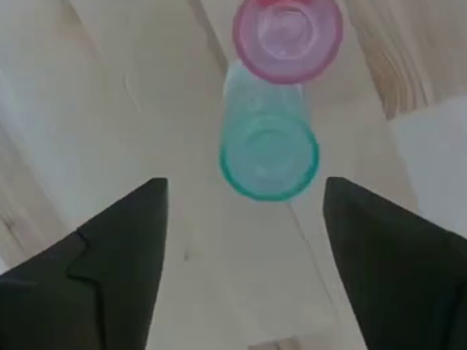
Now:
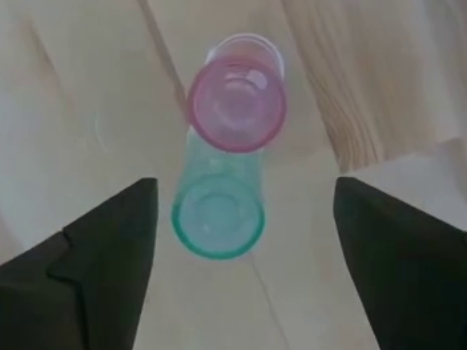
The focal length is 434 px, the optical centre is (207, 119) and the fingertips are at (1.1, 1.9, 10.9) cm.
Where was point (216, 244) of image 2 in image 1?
[268, 184]
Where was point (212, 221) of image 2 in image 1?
[263, 159]
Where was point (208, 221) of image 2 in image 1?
[259, 160]
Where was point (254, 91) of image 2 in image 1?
[307, 15]
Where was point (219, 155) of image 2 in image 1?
[267, 90]
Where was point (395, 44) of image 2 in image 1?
out of view
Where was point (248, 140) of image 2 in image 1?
[301, 68]
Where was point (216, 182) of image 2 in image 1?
[265, 120]
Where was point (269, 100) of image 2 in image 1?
[321, 24]
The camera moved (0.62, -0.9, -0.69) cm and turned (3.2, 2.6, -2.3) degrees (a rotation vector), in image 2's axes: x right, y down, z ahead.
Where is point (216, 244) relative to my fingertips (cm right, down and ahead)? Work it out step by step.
Match in image 1: (268, 184)
Lens distortion: small
With the camera's turn undone = (268, 184) rotated by (-3.2, -2.6, 2.3) degrees = (245, 211)
Parallax in y = 211 - 244 = -33 px
Pixels from centre = 211 - 119 = 92 px
Depth = (focal length · move down - pixels from centre · move ahead) / parallax = (434 · (-0.9) - 92 · (-0.69)) / (-33) = (-390.6 - (-63.48)) / (-33) = -327.12 / (-33) = 9.9 cm
Right of the camera = (x - centre x) · depth / focal length = (216 - 207) · 9.9 / 434 = 0.2 cm
Down from the camera = (y - centre y) · depth / focal length = (244 - 119) · 9.9 / 434 = 2.9 cm
Offset = (right, down, depth) - fingertips = (0.2, 2.9, 9.9) - (1.1, 1.9, 10.9) = (-0.9, 1.0, -1.0) cm
Would the fingertips close on that exact spot? yes
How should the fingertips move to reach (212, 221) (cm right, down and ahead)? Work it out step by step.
Match in image 1: (263, 159)
Lens distortion: small
With the camera's turn undone = (263, 159) rotated by (-3.2, -2.6, 2.3) degrees = (241, 185)
Parallax in y = 185 - 221 = -36 px
Pixels from centre = 185 - 119 = 66 px
Depth = (focal length · move down - pixels from centre · move ahead) / parallax = (434 · (-0.9) - 66 · (-0.69)) / (-36) = (-390.6 - (-45.54)) / (-36) = -345.06 / (-36) = 9.6 cm
Right of the camera = (x - centre x) · depth / focal length = (212 - 207) · 9.6 / 434 = 0.1 cm
Down from the camera = (y - centre y) · depth / focal length = (221 - 119) · 9.6 / 434 = 2.3 cm
Offset = (right, down, depth) - fingertips = (0.1, 2.3, 9.6) - (1.1, 1.9, 10.9) = (-1.0, 0.4, -1.3) cm
Would the fingertips close on that exact spot? yes
